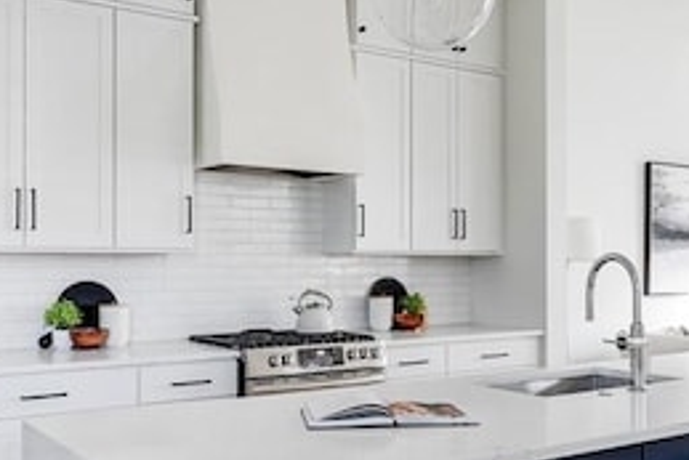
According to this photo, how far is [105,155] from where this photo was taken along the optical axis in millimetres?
3652

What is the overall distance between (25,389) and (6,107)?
1.09 meters

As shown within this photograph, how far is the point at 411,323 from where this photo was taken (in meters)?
4.61

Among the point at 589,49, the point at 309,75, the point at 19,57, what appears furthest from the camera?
the point at 589,49

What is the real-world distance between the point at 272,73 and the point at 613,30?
3.09m

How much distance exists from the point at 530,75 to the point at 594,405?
2.84 metres

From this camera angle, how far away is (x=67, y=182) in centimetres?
357

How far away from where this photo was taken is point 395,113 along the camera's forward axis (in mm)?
4525

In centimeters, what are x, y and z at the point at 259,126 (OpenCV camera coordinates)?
(-38, -46, 391)

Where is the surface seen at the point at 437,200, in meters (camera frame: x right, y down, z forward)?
(0.50, -0.15, 4.66)

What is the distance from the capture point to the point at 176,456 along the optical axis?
5.66 ft

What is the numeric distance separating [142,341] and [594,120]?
3561 millimetres

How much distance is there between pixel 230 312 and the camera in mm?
4274

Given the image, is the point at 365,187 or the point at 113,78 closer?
the point at 113,78

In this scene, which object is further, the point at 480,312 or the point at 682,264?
the point at 682,264

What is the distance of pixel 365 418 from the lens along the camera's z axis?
6.56ft

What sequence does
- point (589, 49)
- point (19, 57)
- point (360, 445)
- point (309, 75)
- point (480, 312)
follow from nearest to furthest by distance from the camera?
1. point (360, 445)
2. point (19, 57)
3. point (309, 75)
4. point (480, 312)
5. point (589, 49)

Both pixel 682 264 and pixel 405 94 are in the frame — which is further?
pixel 682 264

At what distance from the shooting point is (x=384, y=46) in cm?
448

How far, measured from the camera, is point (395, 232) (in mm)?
4499

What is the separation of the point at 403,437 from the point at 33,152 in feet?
7.29

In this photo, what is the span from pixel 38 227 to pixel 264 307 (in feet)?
4.19

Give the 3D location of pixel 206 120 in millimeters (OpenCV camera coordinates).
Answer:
(-606, -478, 3881)
